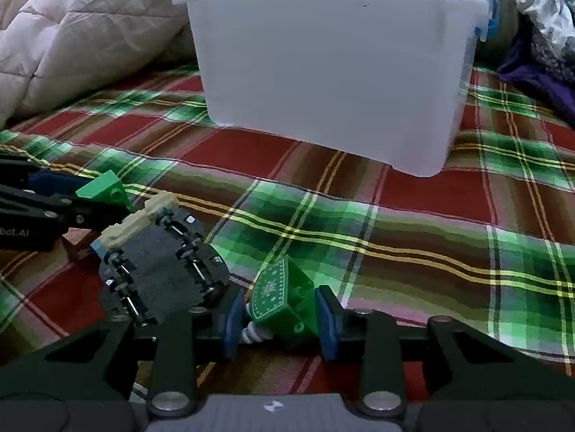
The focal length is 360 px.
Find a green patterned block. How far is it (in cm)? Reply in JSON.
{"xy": [283, 302], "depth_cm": 12.3}
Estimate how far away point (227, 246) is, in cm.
20.6
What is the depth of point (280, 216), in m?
0.228
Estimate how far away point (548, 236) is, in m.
0.185
